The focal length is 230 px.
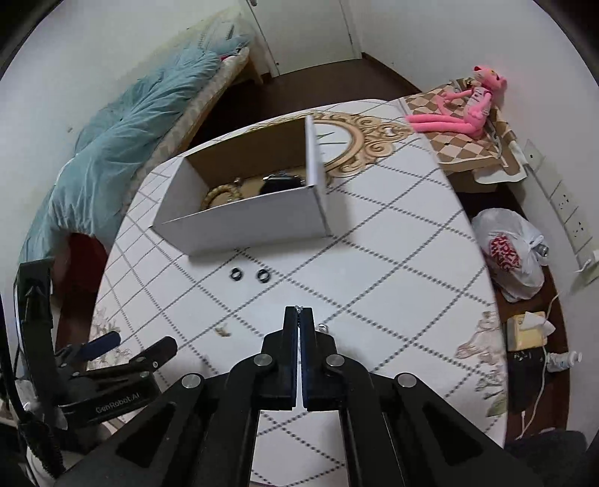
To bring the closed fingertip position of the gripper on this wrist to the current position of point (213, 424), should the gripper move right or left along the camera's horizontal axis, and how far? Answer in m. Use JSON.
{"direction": "left", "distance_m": 0.024}

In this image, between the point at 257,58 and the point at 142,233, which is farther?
the point at 257,58

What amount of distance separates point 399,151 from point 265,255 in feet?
0.696

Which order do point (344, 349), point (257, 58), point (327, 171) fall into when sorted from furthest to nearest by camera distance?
point (257, 58), point (327, 171), point (344, 349)

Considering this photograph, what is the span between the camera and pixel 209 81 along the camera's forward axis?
0.826m

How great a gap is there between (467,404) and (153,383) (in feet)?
0.764

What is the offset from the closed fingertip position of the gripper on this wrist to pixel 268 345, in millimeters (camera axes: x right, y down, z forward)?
(-13, 1, -38)

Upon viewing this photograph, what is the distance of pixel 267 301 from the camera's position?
211 mm

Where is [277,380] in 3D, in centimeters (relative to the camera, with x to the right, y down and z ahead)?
(-0.7, 4.4, 7.2)

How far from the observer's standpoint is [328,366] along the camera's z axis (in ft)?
0.243

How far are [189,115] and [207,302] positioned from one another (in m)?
0.772

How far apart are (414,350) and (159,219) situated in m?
0.281

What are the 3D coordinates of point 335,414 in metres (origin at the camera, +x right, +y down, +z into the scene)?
(0.029, 0.124, 0.147)

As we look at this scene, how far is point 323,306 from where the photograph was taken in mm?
194

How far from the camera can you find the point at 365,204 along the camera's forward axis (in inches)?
9.10

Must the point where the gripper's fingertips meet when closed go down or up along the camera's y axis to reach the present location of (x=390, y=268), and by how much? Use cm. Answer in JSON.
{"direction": "up", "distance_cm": 2.5}

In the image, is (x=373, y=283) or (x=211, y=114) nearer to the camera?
(x=373, y=283)

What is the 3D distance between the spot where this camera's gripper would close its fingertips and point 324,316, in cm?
6.5

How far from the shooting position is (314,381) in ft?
0.233

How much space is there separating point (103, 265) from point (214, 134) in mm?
1339

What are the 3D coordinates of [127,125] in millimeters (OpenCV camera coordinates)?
(-469, -356, 427)

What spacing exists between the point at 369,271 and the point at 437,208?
0.334 ft

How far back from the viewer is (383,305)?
178 mm

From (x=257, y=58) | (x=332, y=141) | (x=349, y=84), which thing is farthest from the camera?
(x=257, y=58)

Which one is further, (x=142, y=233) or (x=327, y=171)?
(x=142, y=233)

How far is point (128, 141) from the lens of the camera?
420mm

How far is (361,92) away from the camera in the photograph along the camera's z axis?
1210mm
